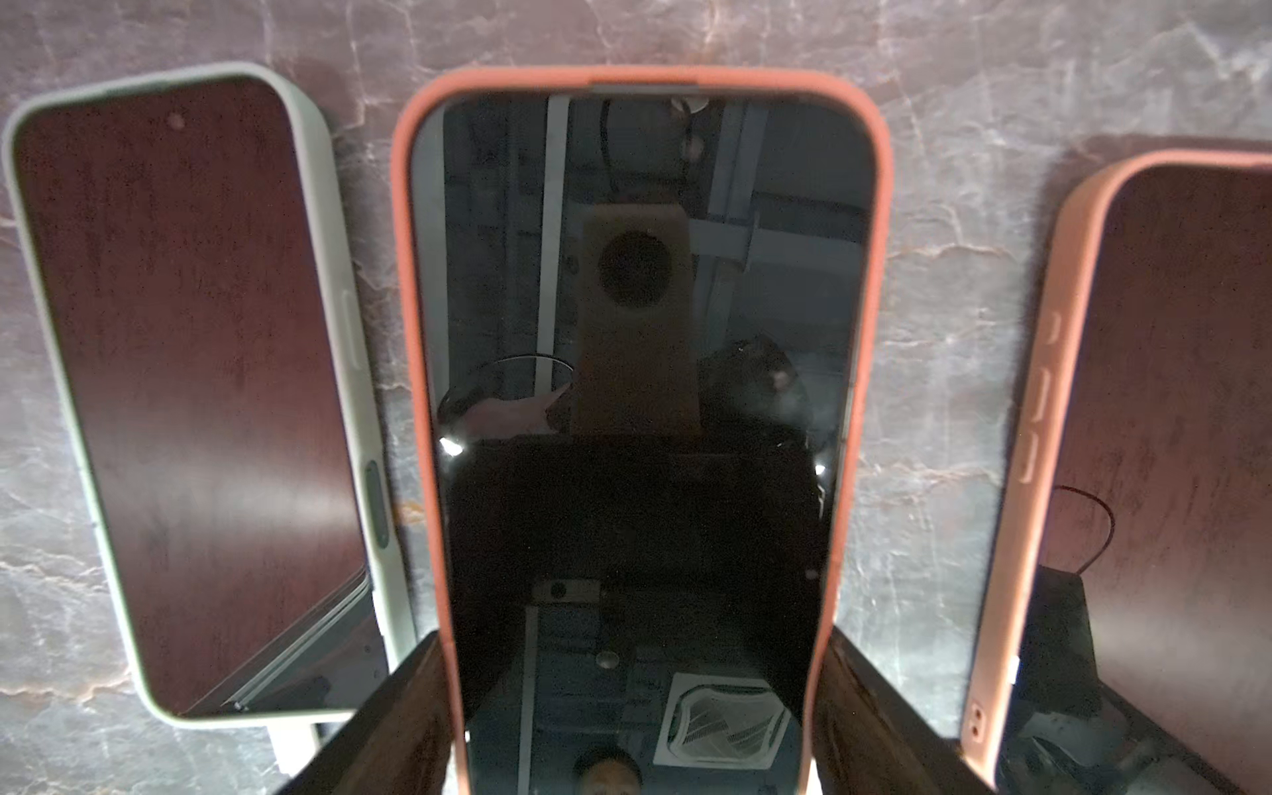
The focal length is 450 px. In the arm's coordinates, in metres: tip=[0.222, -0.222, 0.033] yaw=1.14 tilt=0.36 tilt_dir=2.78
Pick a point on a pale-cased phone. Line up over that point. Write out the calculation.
Pale-cased phone: at (193, 385)
Where the gripper would land: (631, 646)
Error right in the image ≈ -0.107 m
Error up in the image ≈ 0.052 m
Image right, in the arm's axes = (cos(yaw), sin(yaw)) = (cos(1.14), sin(1.14)) = (0.418, 0.909)
Image up, in the arm's axes = (-sin(yaw), cos(yaw)) = (-0.909, 0.418)
Move = error right * image right + error up * image up = -0.107 * (0.418, 0.909) + 0.052 * (-0.909, 0.418) = (-0.092, -0.076) m
Target = tip + move = (0.222, -0.222) + (-0.092, -0.076) = (0.130, -0.298) m
Distance to move = sqrt((-0.092)^2 + (-0.076)^2) = 0.119 m
Already lined up (within 0.02 m)? 0.119 >= 0.02, so no
